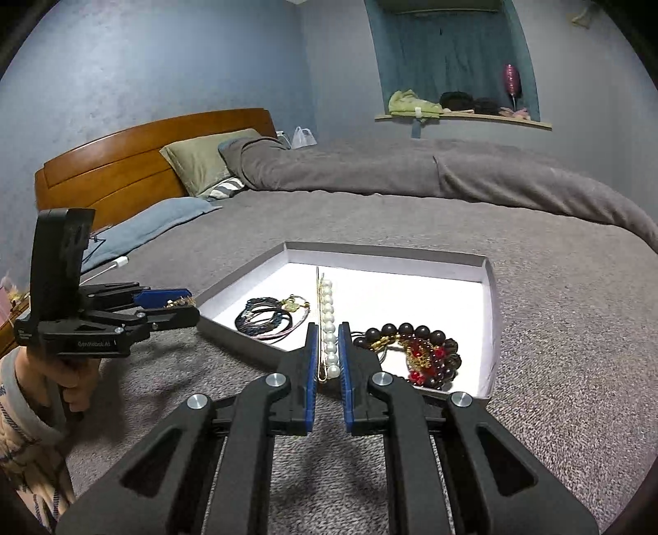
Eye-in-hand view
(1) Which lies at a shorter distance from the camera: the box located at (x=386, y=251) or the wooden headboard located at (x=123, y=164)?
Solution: That would be the box.
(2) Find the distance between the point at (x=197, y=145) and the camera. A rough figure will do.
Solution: Maybe 46 inches.
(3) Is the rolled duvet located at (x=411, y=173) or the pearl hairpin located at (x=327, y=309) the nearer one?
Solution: It's the pearl hairpin.
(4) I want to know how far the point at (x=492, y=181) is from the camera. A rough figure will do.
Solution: That's 21 inches.
